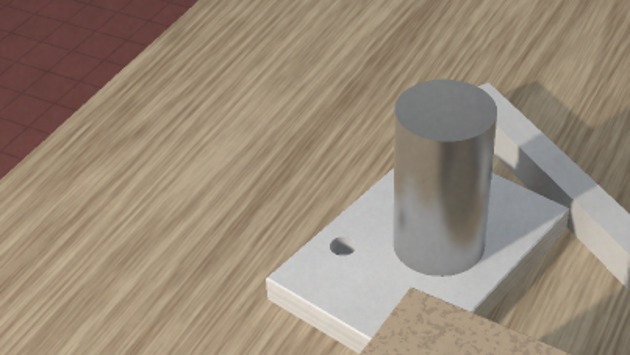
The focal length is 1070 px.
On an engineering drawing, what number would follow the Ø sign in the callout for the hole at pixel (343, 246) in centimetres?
0.9
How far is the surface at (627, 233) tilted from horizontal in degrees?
0
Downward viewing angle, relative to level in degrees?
41
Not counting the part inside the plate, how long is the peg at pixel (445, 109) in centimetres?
5.4
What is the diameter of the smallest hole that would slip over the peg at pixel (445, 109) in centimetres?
3.0
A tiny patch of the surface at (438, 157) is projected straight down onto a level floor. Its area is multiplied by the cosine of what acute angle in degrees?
90
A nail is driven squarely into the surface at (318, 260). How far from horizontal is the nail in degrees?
90
